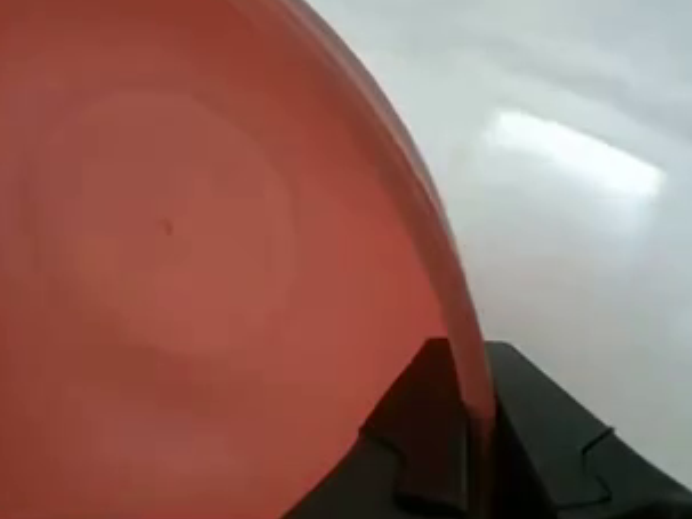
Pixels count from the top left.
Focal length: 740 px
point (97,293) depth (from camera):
15.4 cm
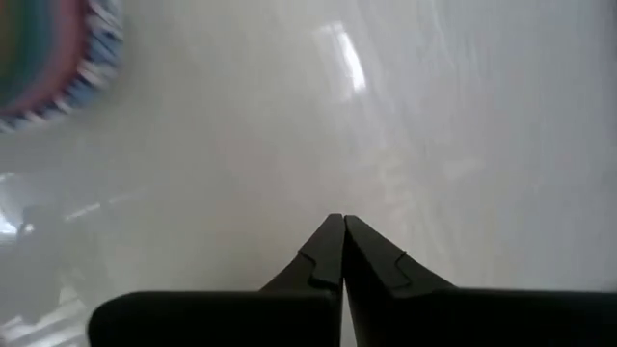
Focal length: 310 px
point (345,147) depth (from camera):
31.4 cm
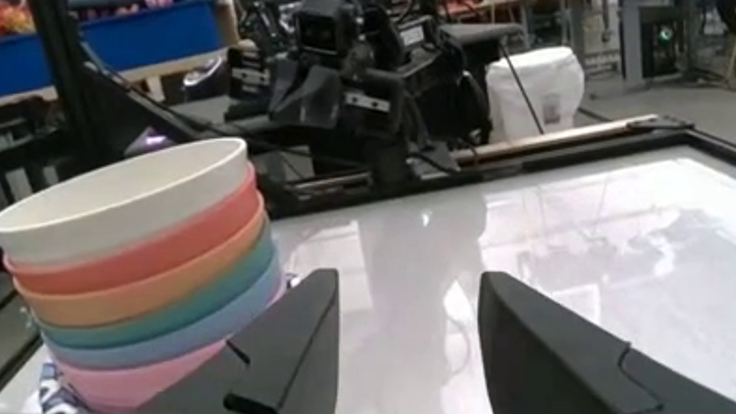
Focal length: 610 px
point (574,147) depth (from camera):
74.7 cm
